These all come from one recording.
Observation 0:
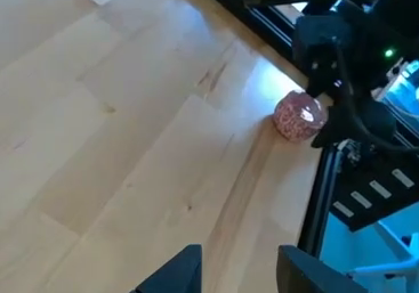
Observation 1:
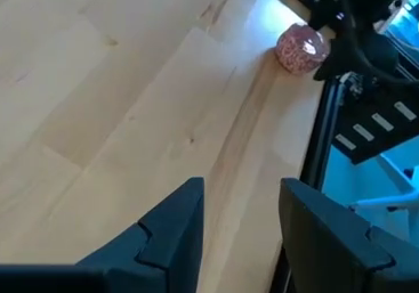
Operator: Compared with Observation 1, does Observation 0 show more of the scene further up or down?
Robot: Up.
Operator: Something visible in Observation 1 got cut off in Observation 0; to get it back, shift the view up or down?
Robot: Down.
